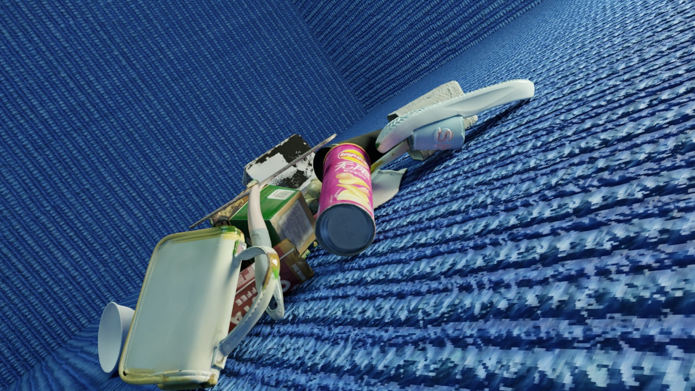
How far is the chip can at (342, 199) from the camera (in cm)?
65.0
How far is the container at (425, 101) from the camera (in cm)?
83.3
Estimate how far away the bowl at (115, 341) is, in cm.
87.8
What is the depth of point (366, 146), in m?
0.87
